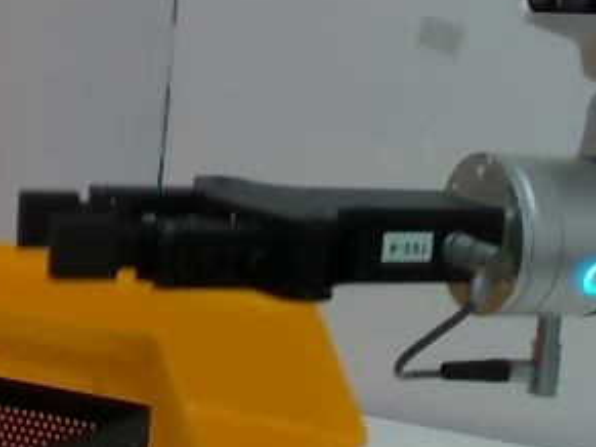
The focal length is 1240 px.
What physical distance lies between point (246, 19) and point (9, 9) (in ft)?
0.64

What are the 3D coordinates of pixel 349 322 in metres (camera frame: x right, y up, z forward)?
(0.036, -0.069, 0.868)

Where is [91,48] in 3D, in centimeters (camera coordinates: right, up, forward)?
(-13.3, 11.3, 81.2)

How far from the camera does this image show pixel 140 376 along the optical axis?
453 millimetres

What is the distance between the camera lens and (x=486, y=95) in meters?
0.82

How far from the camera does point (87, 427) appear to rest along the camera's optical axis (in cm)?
40.0

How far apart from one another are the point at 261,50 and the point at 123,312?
32.2 centimetres

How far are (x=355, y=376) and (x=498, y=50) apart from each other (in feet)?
0.81

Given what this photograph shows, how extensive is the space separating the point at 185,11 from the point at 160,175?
4.69 inches

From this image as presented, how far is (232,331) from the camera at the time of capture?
58.0 centimetres

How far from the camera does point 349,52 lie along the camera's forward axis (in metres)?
0.85

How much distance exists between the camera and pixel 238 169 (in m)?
0.89

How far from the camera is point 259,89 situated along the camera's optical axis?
87.8 cm

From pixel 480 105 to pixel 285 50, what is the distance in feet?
0.47

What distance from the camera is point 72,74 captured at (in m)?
0.80

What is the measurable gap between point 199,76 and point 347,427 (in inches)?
15.55

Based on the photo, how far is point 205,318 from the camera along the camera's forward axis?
58.6 centimetres

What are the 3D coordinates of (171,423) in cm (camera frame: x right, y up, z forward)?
(-4.5, -7.1, 44.6)
